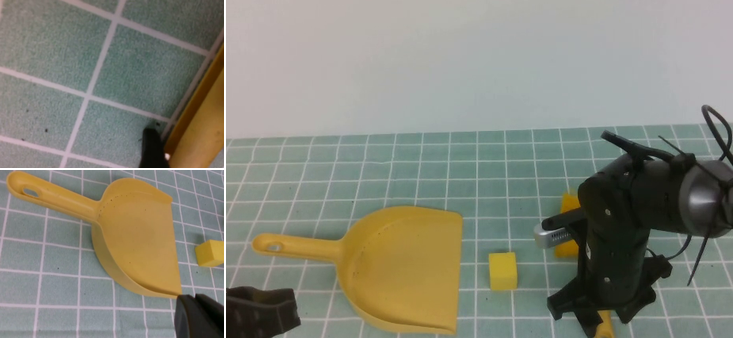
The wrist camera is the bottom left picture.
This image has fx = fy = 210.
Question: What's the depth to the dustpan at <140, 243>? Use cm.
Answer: It's about 35.5 centimetres away.

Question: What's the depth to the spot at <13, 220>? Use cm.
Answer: It's about 29.5 centimetres away.

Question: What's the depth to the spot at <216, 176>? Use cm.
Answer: It's about 53.1 centimetres away.

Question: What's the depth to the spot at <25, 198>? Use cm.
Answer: It's about 23.7 centimetres away.

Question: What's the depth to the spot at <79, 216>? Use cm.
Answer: It's about 27.5 centimetres away.

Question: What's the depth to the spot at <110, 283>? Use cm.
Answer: It's about 31.6 centimetres away.

